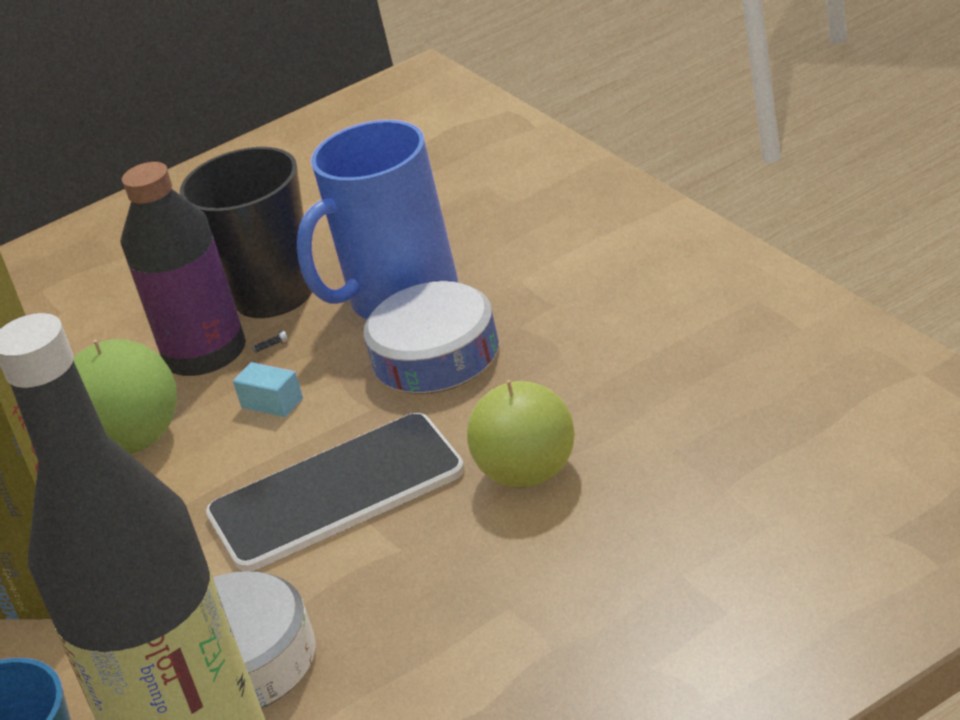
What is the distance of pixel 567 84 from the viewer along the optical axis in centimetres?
331.1

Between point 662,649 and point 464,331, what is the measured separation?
294mm

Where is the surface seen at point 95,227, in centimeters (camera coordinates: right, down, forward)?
(-30.0, -10.4, 152.1)

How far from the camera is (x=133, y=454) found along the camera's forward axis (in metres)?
1.264

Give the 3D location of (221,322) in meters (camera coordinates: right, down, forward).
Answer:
(-0.174, -0.025, 1.312)

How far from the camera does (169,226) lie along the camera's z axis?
126.7 cm

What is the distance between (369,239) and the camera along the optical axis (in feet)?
4.237

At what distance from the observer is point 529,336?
4.216 feet

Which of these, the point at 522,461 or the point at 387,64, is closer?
the point at 522,461

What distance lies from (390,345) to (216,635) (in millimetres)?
367

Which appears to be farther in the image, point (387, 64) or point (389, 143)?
point (387, 64)

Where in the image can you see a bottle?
(178, 275)

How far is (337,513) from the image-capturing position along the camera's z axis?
1.160m

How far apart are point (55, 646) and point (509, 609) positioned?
268 mm

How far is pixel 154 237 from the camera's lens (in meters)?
1.266

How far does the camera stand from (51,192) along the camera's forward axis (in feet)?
5.440

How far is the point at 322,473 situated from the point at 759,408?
26.9 cm

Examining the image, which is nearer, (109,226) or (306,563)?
(306,563)

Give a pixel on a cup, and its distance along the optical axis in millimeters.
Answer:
(254, 226), 1312 millimeters
